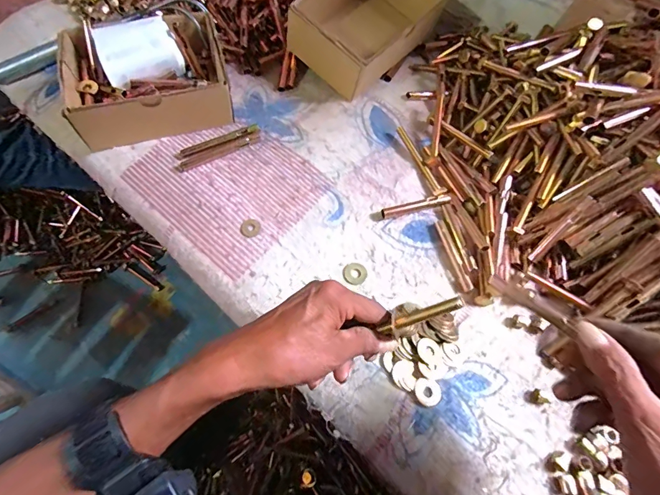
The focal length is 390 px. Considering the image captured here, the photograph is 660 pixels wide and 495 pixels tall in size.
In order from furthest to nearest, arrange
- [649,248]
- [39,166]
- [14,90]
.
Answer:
[39,166] > [14,90] > [649,248]

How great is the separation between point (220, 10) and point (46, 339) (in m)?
0.774

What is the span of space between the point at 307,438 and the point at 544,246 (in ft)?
1.558

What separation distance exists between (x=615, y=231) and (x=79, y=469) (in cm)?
51.1

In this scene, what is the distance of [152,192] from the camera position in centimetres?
44.7

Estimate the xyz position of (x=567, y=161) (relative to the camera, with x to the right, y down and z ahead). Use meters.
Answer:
(0.267, -0.099, 0.459)

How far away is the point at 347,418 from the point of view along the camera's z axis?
0.373 metres

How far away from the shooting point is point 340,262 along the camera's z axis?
17.13 inches

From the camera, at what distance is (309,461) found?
0.652 metres

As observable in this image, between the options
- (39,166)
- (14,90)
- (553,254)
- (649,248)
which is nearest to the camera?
(649,248)

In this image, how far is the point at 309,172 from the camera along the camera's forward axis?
0.480 m

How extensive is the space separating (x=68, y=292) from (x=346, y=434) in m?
0.791

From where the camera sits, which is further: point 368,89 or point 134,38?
point 368,89

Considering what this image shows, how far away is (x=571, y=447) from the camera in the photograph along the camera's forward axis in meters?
0.376

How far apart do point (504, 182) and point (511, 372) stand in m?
0.208

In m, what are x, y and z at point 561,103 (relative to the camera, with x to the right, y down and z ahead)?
(0.258, -0.164, 0.449)

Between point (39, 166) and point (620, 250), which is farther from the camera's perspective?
point (39, 166)

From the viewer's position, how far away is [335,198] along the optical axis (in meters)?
0.472

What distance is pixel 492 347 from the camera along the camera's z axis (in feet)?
1.345

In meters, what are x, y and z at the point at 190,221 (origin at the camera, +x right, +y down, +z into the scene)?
(-0.159, -0.030, 0.433)

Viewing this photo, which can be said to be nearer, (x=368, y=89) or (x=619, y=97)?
(x=619, y=97)

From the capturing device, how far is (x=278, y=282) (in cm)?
41.2

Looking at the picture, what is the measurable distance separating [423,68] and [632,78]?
0.239 metres
